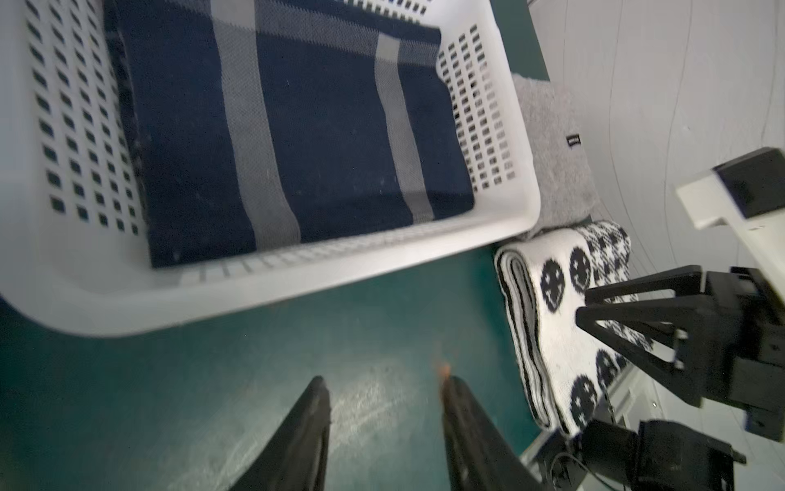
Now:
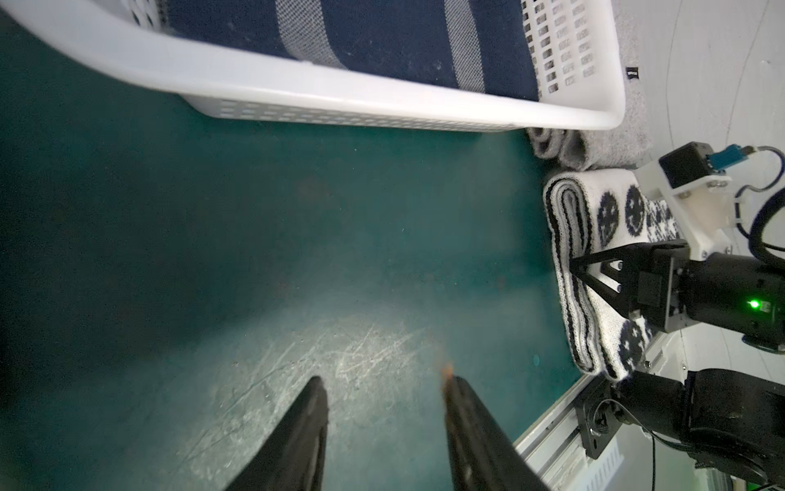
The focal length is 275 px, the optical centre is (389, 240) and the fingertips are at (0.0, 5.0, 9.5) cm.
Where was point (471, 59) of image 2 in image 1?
[412, 168]
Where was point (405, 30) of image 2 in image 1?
[351, 157]
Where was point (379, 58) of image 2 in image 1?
[326, 188]
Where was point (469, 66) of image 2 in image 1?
[410, 174]
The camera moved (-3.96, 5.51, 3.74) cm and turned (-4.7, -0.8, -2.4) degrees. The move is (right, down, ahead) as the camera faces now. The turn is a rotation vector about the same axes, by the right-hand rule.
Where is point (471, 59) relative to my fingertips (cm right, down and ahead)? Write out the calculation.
Match in image 1: (412, 168)
Lens distortion: small
Corrected for the turn = (412, 168) rotated by (4.7, 0.8, 2.4) degrees = (420, 144)
Disparity in y = 144 - 59 = 85 px
Pixels from centre = 144 - 240 = -96 px
Depth = (focal length * move down - pixels from centre * move ahead) / disparity = (275 * 5.51 - (-96) * 3.74) / 85 = (1515.25 - (-359.04)) / 85 = 1874.29 / 85 = 22.1 cm
Right of the camera ~ 6.6 cm
Down from the camera ~ -13.6 cm
Offset = (right, down, depth) - fingertips = (6.6, -13.6, 22.1) - (0.0, 5.0, 9.5) = (6.6, -18.6, 12.6) cm
Between the fingers? no
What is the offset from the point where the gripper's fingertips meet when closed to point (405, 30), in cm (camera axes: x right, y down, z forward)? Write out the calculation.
Match in image 1: (351, 157)
Lens distortion: small
Corrected for the turn = (351, 157) rotated by (4.7, 0.8, 2.4) degrees = (358, 130)
Disparity in y = 130 - 30 = 100 px
Pixels from centre = 130 - 240 = -110 px
Depth = (focal length * move down - pixels from centre * move ahead) / disparity = (275 * 5.51 - (-110) * 3.74) / 100 = (1515.25 - (-411.4)) / 100 = 1926.65 / 100 = 19.3 cm
Right of the camera ~ 1.1 cm
Down from the camera ~ -13.8 cm
Offset = (right, down, depth) - fingertips = (1.1, -13.8, 19.3) - (0.0, 5.0, 9.5) = (1.1, -18.8, 9.8) cm
Between the fingers? no
